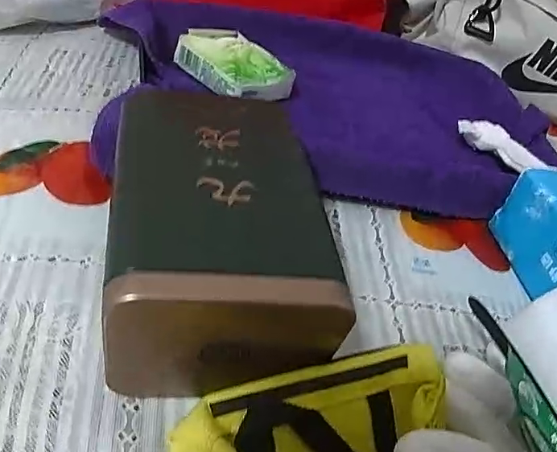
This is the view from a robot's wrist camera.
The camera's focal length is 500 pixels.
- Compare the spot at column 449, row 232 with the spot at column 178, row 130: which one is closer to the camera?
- The spot at column 178, row 130 is closer to the camera.
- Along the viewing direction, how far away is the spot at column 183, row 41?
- Estimated at 13.2 in.
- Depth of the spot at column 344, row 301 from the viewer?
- Looks like 6.1 in.
